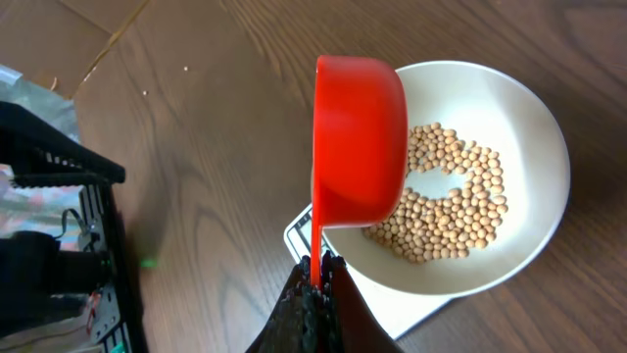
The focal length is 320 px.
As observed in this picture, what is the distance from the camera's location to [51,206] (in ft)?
3.281

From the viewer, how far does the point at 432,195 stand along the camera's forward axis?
10.43 inches

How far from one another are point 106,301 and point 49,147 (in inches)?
13.89

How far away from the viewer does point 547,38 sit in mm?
291

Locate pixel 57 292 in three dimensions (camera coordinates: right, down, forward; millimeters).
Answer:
(-345, 160, 429)

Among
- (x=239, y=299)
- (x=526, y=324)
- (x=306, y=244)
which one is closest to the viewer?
(x=526, y=324)

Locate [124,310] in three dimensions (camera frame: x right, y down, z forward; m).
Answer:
(-0.269, 0.196, 0.456)

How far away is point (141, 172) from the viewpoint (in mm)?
560

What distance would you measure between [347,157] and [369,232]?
19.5 cm

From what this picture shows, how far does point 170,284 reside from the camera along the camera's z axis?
44.8 centimetres

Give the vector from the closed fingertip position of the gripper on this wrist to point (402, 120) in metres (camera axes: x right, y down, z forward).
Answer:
(0.028, -0.051, 0.001)

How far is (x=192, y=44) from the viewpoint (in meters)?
0.589

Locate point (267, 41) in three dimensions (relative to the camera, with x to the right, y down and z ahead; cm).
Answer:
(-6.5, -20.3, 48.4)

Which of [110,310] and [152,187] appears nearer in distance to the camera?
[110,310]

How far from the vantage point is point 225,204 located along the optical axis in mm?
436

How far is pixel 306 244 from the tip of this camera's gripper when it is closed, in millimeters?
247

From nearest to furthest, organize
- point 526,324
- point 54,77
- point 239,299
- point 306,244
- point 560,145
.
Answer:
point 560,145 < point 526,324 < point 306,244 < point 239,299 < point 54,77

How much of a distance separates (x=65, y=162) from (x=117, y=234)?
35.2 centimetres

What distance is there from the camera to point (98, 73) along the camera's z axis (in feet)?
2.514

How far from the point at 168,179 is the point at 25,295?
22.3 cm

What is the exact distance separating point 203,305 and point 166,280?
8.5 cm

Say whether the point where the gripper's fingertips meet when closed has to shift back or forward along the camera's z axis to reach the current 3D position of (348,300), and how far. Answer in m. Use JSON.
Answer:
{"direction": "back", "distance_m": 0.025}

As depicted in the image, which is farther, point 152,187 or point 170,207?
point 152,187

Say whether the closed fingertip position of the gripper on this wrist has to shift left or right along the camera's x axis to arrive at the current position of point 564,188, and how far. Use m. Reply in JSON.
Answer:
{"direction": "right", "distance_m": 0.139}

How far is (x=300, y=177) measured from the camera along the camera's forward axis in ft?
1.263

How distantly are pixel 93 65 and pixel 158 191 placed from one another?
1.622 feet

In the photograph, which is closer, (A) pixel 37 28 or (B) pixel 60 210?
(A) pixel 37 28
